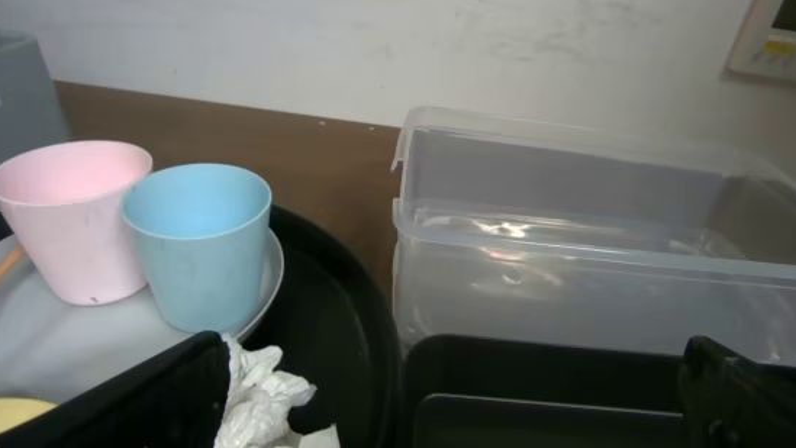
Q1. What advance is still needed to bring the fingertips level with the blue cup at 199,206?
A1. About 19 centimetres

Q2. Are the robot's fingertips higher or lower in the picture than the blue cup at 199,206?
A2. Lower

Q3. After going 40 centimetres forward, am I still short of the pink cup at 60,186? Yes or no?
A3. No

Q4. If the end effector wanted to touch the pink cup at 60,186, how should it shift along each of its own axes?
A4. Left 25 centimetres, down 5 centimetres and forward 19 centimetres

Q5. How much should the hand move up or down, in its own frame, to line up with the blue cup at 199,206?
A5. Down 6 centimetres

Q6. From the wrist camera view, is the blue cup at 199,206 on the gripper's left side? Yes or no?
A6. Yes

